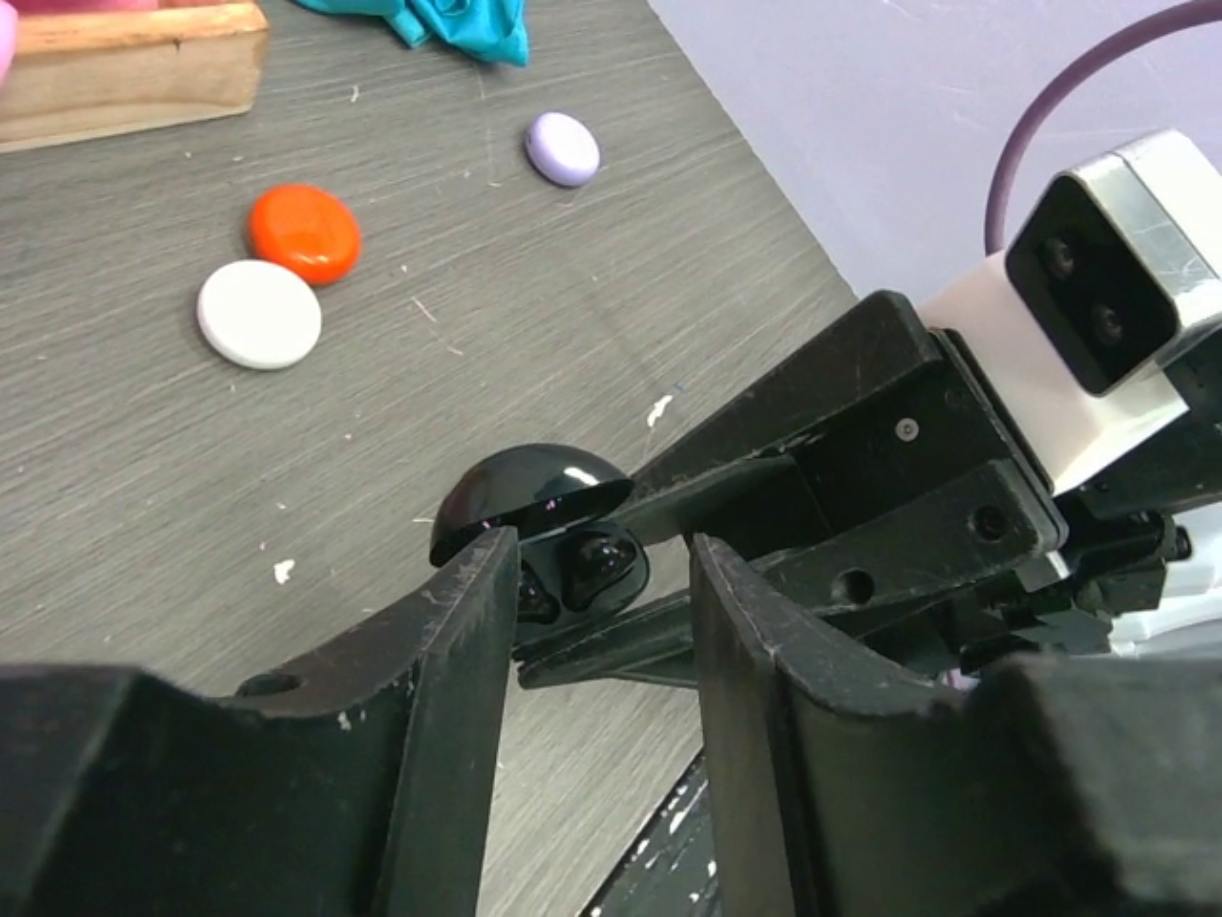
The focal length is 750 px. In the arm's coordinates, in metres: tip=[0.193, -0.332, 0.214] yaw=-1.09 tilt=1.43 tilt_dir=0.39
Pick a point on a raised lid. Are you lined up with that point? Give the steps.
Raised lid: at (524, 490)
Where the gripper would land if lowered straight down: (565, 567)
Offset right in the image ≈ -0.015 m
Offset up in the image ≈ 0.011 m
Image right, in the arm's axes = (cos(yaw), sin(yaw)) = (cos(-1.09), sin(-1.09)) = (0.462, -0.887)
Image up, in the arm's axes = (-sin(yaw), cos(yaw)) = (0.887, 0.462)
Move = offset right × image right + offset up × image up = -0.015 × (0.462, -0.887) + 0.011 × (0.887, 0.462) = (0.003, 0.018) m
Target = tip + move = (0.193, -0.332) + (0.003, 0.018) = (0.196, -0.314) m
Distance to move = √(0.003² + 0.018²) = 0.018 m
Lined up (within 0.02 m)? 0.018 < 0.02, so yes
